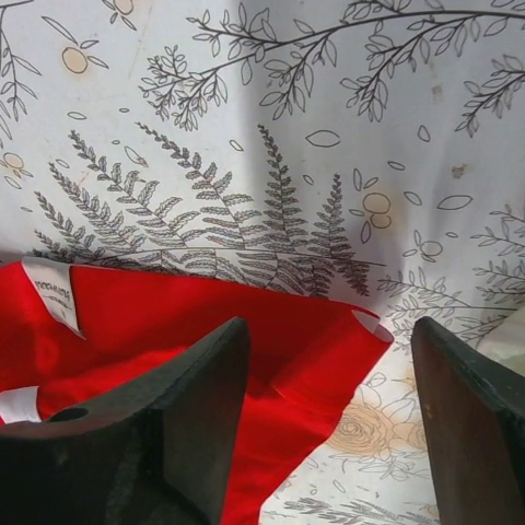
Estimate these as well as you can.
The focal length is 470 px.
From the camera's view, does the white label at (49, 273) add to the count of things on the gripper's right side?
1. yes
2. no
2. no
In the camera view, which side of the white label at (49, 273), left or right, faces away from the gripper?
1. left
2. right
1. left
